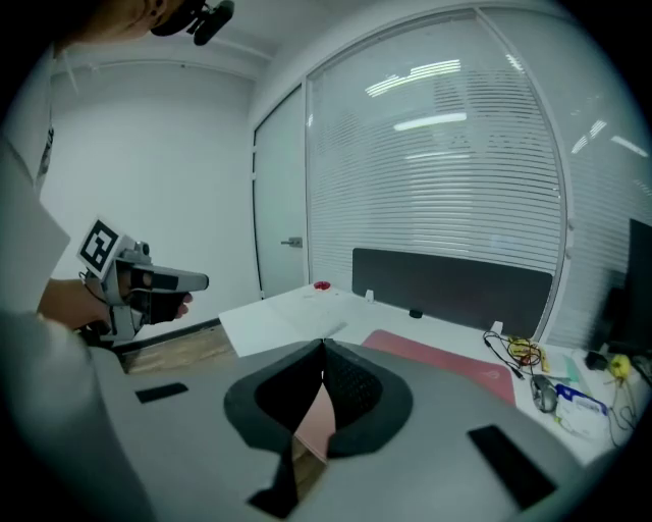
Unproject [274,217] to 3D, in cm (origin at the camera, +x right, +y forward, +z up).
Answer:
(-43.9, 125.3, 39.0)

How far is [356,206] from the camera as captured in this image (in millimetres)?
714

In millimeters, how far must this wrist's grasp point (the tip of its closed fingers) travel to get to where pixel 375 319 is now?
511

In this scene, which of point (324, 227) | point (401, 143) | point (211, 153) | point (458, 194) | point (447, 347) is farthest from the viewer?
point (211, 153)

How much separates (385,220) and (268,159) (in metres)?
1.242

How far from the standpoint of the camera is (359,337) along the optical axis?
0.454 meters

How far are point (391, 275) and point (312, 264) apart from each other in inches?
21.25

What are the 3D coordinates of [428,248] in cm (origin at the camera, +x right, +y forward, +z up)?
(39.3, 52.4, 5.7)

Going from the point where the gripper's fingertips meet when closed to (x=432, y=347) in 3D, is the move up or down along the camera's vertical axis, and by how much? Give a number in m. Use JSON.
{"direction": "down", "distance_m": 0.199}

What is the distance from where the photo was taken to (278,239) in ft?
4.124

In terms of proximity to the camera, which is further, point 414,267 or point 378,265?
point 378,265

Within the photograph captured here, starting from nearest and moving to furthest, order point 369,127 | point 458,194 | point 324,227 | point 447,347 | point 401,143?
point 447,347
point 458,194
point 401,143
point 369,127
point 324,227

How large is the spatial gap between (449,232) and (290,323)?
666mm

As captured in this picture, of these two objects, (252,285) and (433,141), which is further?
(252,285)

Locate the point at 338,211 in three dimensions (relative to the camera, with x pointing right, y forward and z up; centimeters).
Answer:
(6.9, 79.0, 27.4)

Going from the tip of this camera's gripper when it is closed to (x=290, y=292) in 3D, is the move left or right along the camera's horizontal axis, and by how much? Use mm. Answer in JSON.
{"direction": "left", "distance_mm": 183}

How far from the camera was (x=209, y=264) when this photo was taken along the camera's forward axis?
1.377 meters

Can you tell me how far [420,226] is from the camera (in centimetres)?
53.2

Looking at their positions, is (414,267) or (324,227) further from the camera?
(324,227)

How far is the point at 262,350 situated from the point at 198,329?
1718mm

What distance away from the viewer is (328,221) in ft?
2.787

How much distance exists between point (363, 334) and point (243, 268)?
1.585 metres

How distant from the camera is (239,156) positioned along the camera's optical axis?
1.375 metres

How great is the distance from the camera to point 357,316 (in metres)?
0.579

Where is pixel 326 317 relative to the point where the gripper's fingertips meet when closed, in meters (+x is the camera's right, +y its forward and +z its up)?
(0.010, 0.435, -0.145)

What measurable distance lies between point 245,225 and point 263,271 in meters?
0.552

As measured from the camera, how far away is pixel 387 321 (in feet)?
1.742
